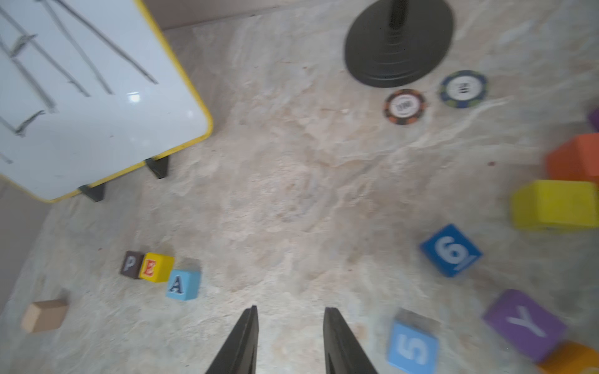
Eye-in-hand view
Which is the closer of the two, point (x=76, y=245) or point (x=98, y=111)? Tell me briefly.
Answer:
It looks like point (x=98, y=111) is nearer.
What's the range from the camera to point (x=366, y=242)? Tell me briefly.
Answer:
I'd estimate 0.209m.
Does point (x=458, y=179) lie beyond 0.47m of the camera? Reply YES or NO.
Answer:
NO
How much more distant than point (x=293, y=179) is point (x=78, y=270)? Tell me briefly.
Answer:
0.085m farther.
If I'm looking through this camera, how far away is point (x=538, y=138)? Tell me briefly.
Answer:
About 0.184m from the camera.
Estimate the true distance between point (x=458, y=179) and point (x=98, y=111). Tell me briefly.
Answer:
They're about 0.406m apart.
